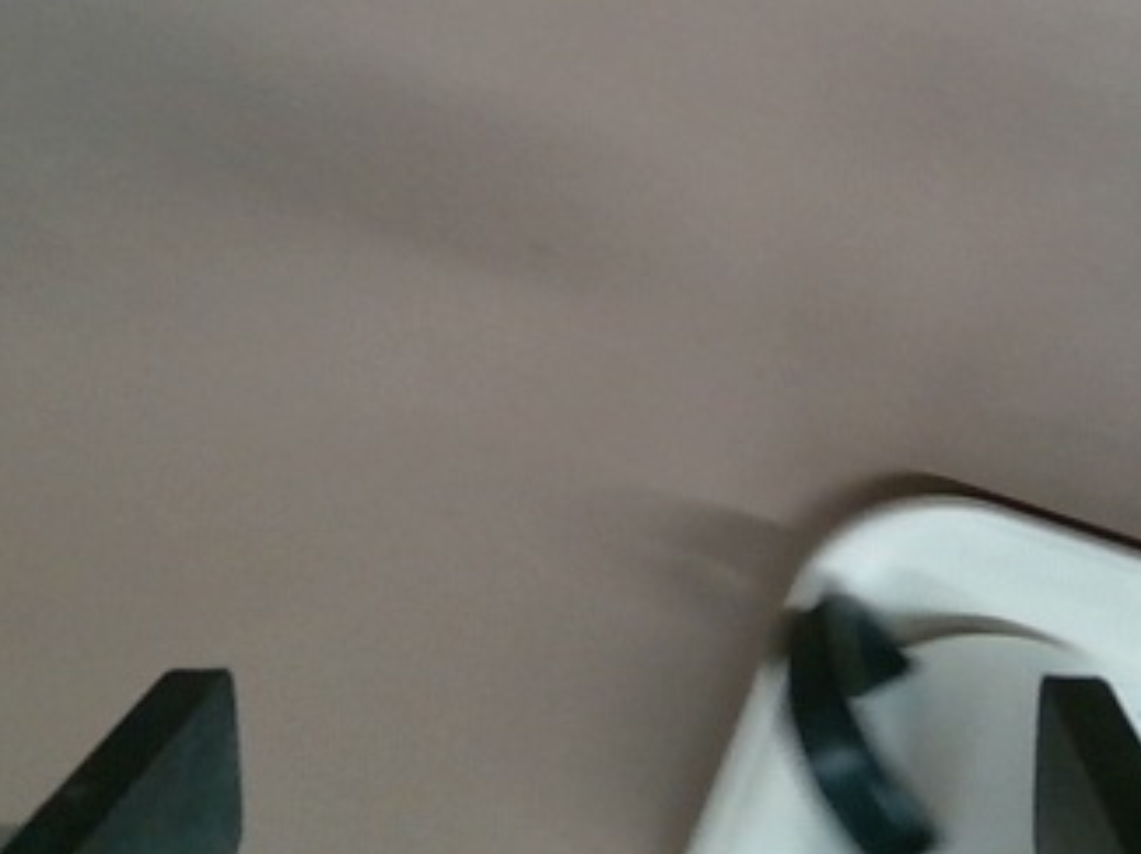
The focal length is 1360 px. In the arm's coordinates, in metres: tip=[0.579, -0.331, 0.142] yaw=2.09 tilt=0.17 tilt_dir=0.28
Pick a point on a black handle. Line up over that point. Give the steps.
Black handle: at (845, 656)
Going straight down, the gripper lands at: (701, 346)
Gap right in the image ≈ 0.030 m
Gap up in the image ≈ -0.052 m
Image right, in the arm's axes = (cos(yaw), sin(yaw)) = (cos(2.09), sin(2.09)) = (-0.496, 0.868)
Image up, in the arm's axes = (-sin(yaw), cos(yaw)) = (-0.868, -0.496)
Move = gap right * image right + gap up * image up = 0.030 * (-0.496, 0.868) + (-0.052) * (-0.868, -0.496) = (0.030, 0.052) m
Target = tip + move = (0.579, -0.331) + (0.030, 0.052) = (0.609, -0.279) m
Length of the move = sqrt(0.030^2 + 0.052^2) = 0.060 m
Lined up before the move (within 0.02 m)? 0.060 >= 0.02, so no
